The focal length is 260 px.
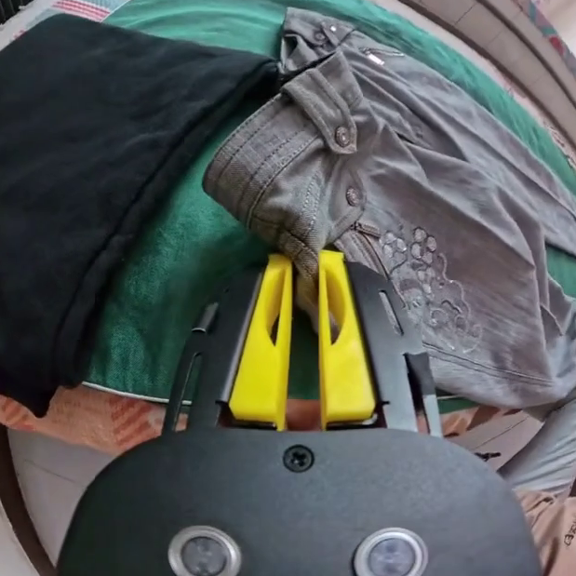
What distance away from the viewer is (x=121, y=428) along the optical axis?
226 millimetres

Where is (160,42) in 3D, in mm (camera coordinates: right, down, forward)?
(-207, -365, 261)

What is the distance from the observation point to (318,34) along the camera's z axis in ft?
1.166

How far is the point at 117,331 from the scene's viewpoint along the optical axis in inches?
9.17

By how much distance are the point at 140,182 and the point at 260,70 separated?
8.67 inches

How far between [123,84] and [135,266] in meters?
0.245

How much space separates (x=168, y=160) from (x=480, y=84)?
98.6 cm

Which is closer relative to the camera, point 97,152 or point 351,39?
point 97,152

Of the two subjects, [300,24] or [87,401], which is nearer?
[87,401]

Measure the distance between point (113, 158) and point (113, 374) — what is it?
213 millimetres

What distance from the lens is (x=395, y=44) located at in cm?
46.4

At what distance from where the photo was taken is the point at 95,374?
22.1 cm

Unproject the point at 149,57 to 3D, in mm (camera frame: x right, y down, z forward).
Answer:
(-209, -321, 253)

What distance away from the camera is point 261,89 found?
297mm

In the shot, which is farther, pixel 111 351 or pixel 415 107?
pixel 415 107

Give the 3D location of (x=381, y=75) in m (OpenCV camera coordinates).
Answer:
(0.168, -0.388, 0.362)

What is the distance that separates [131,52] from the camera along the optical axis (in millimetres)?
245

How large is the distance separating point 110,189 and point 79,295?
98 millimetres

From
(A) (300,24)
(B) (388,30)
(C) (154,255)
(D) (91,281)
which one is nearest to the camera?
(D) (91,281)

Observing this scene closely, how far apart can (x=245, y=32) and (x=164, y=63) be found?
20.8cm

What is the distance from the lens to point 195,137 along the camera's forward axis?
240 mm

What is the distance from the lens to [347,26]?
1.237 feet

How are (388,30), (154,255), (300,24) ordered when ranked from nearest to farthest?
(154,255) → (300,24) → (388,30)
